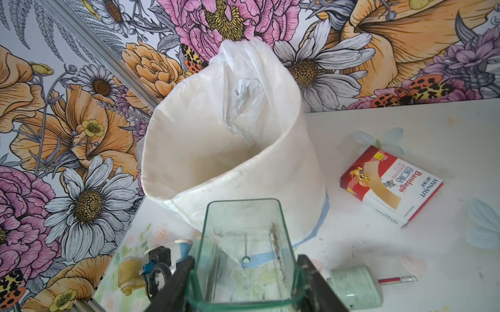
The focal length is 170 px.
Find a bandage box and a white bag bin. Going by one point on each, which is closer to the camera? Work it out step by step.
Bandage box: pixel (394, 187), depth ≈ 34.3 cm
White bag bin: pixel (228, 145), depth ≈ 43.4 cm
Comparison: 34.3 < 43.4
Closer: bandage box
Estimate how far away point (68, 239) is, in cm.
56.0
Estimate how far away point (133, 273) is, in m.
0.46
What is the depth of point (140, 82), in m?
0.71
